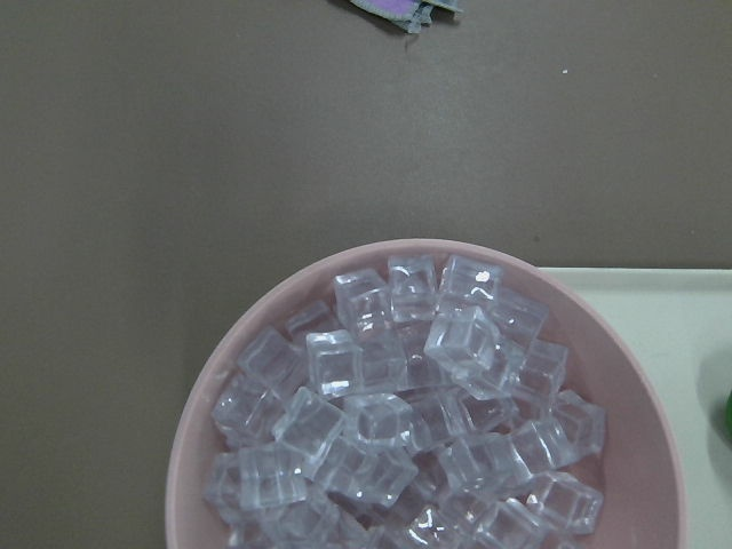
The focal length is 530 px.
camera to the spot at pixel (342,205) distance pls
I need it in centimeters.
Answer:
33.9 cm
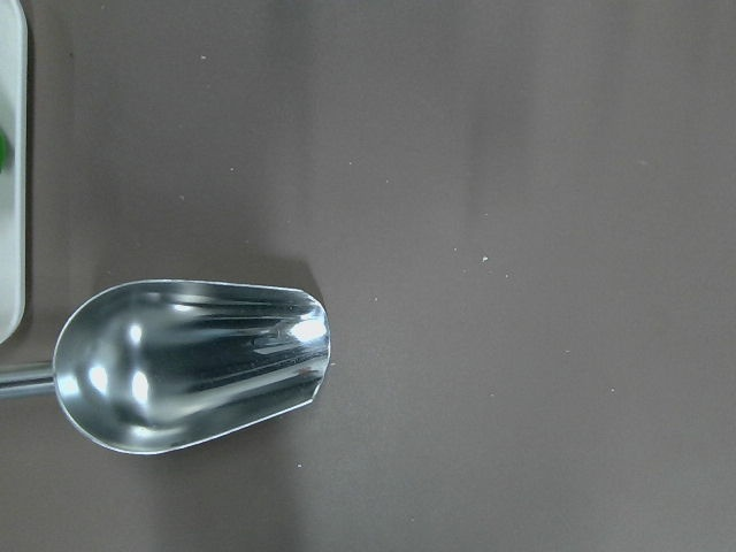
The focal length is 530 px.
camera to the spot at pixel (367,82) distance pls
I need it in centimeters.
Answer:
30.7 cm
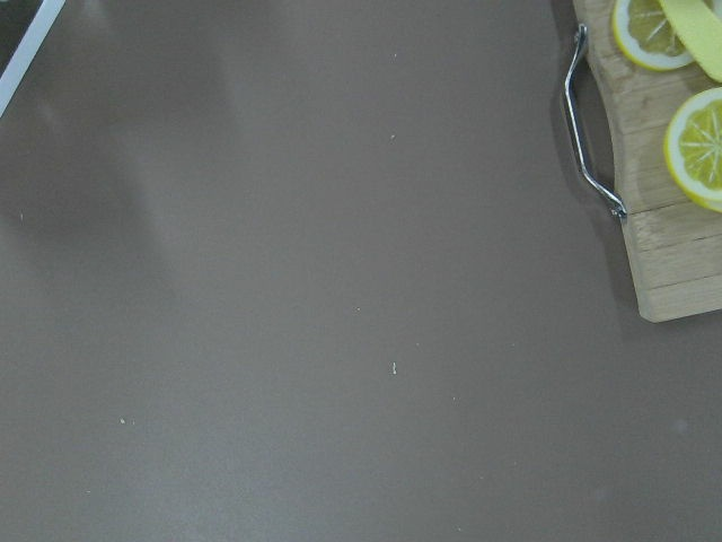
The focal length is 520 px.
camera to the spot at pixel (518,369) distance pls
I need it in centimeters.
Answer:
32.3 cm
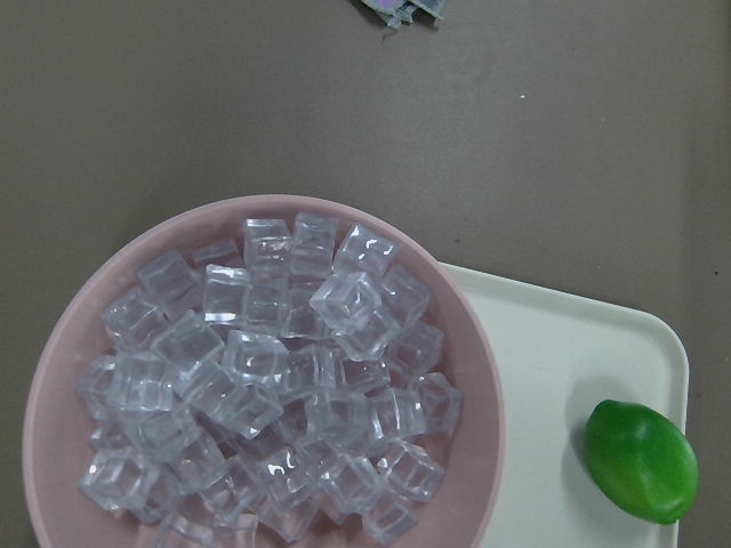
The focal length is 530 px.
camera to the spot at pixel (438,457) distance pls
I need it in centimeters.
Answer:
27.3 cm
